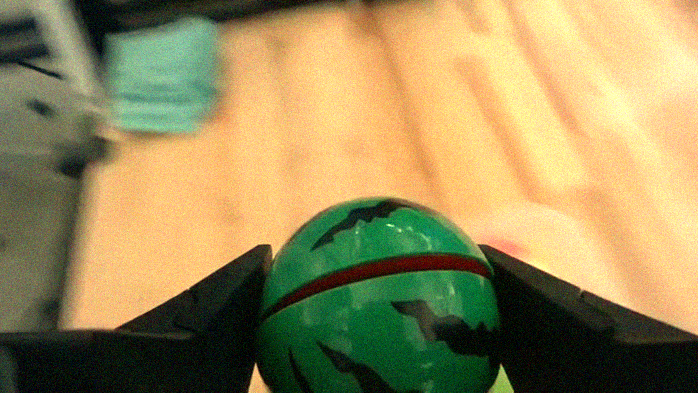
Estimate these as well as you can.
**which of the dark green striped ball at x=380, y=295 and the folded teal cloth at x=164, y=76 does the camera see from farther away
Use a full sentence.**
Of the dark green striped ball at x=380, y=295 and the folded teal cloth at x=164, y=76, the one with the larger depth is the folded teal cloth.

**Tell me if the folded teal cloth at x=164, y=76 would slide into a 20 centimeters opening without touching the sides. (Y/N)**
Y.

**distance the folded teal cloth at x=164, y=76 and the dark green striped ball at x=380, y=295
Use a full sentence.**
A string stretched from the folded teal cloth at x=164, y=76 to the dark green striped ball at x=380, y=295 would measure 40 centimeters.

